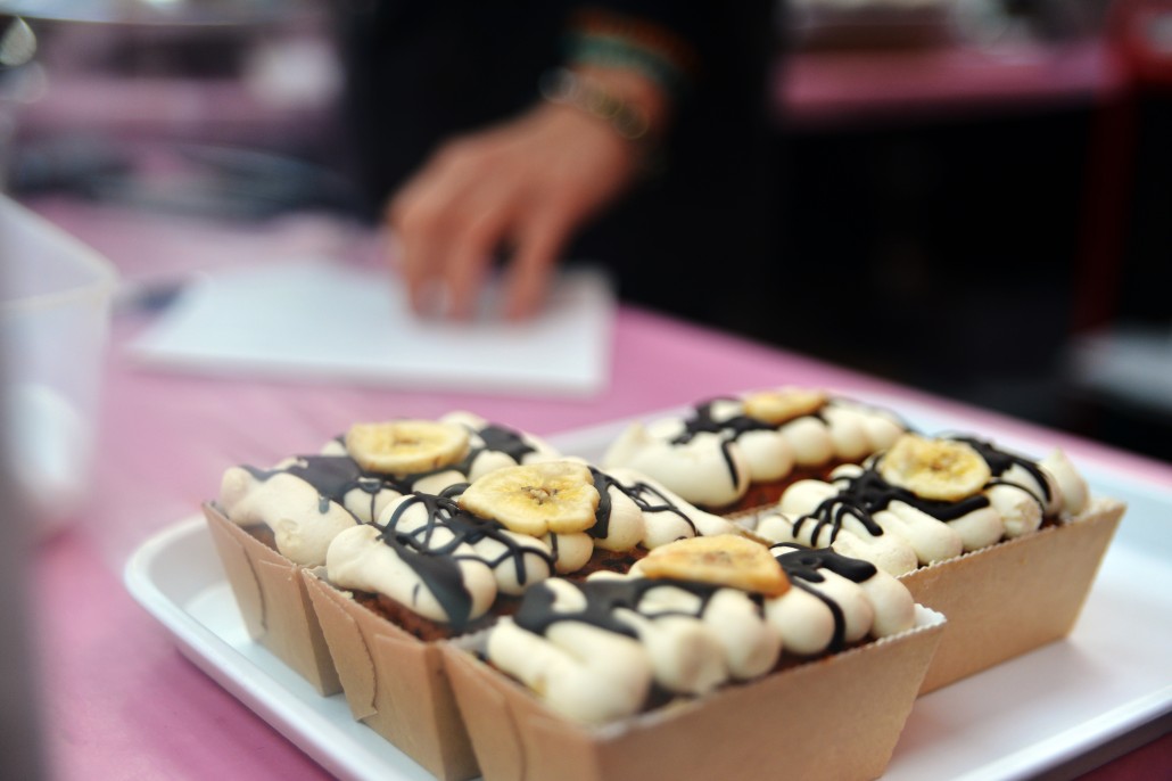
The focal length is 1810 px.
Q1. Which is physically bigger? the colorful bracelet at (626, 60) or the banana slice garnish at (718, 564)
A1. The colorful bracelet is bigger in reality.

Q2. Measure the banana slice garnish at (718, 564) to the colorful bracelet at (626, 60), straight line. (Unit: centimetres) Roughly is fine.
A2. Best guess: 48 cm.

